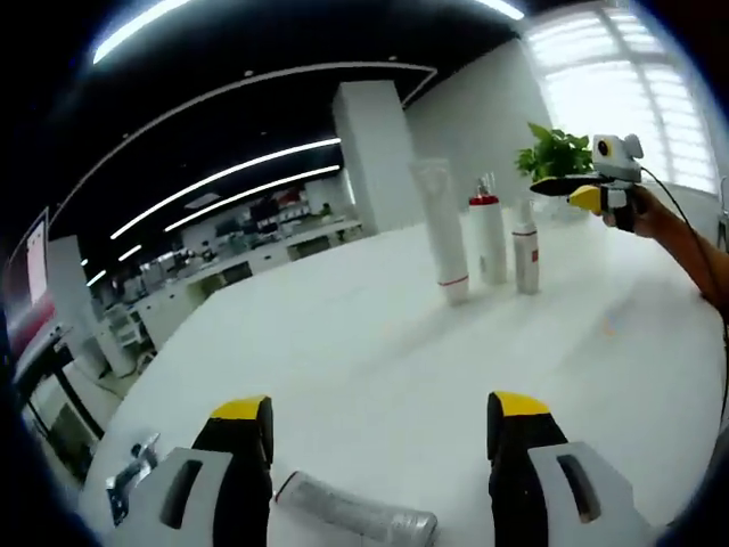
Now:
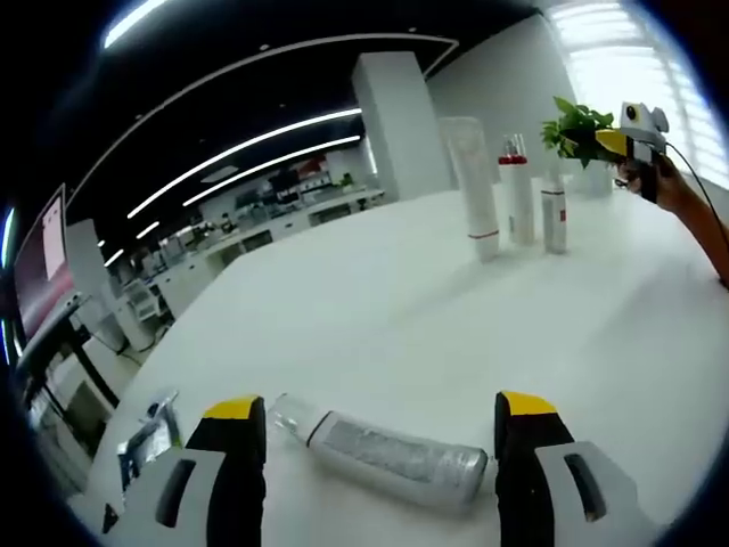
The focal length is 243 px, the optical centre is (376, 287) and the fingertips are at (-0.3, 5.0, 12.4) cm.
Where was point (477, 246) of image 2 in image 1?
[447, 291]
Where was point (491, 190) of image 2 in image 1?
[460, 235]
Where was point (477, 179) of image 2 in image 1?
[446, 224]
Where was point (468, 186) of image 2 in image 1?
[437, 232]
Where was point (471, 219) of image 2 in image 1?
[440, 265]
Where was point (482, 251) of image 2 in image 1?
[452, 295]
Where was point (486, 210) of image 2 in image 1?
[456, 255]
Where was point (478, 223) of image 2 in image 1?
[447, 270]
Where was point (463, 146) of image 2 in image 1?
[432, 191]
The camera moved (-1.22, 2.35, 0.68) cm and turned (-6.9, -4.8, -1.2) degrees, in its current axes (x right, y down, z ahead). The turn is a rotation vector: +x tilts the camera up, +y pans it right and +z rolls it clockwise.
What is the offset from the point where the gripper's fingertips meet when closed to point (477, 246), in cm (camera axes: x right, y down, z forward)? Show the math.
Same point in image 1: (447, 291)
Lens distortion: too large to triangulate
Depth by eye ~ 28.9 cm
Right of the camera ~ 13.0 cm
Down from the camera ~ -5.2 cm
From the fingertips = (right, down, depth) - fingertips = (13.0, -5.2, 28.9) - (-0.3, 5.0, 12.4) = (13.3, -10.2, 16.5) cm
Would closing now pinch that exact spot? no
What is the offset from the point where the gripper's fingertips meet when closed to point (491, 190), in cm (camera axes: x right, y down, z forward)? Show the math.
Same point in image 1: (460, 235)
Lens distortion: too large to triangulate
Depth by eye ~ 26.4 cm
Right of the camera ~ 14.6 cm
Down from the camera ~ -12.1 cm
From the fingertips = (right, down, depth) - fingertips = (14.6, -12.1, 26.4) - (-0.3, 5.0, 12.4) = (14.9, -17.1, 14.0) cm
Would closing now pinch that exact spot? no
